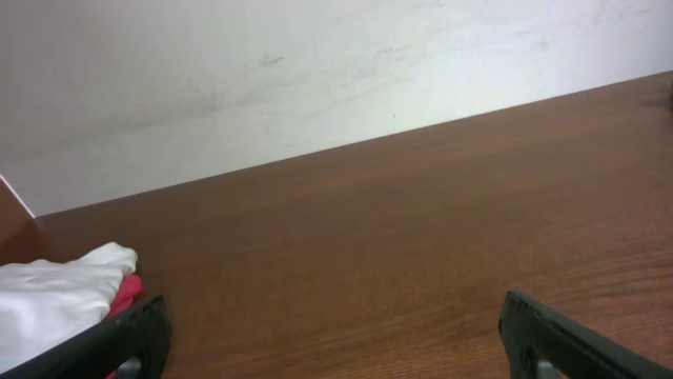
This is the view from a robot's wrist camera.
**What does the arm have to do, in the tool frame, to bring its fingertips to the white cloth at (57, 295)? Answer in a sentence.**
In the gripper frame, the offset from the fingertips to the white cloth at (57, 295) is 25.0 centimetres to the left, 14.5 centimetres down and 15.8 centimetres forward.

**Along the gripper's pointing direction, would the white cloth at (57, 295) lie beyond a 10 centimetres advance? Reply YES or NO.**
YES

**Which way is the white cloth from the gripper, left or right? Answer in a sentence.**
Relative to the end effector, the white cloth falls on the left.

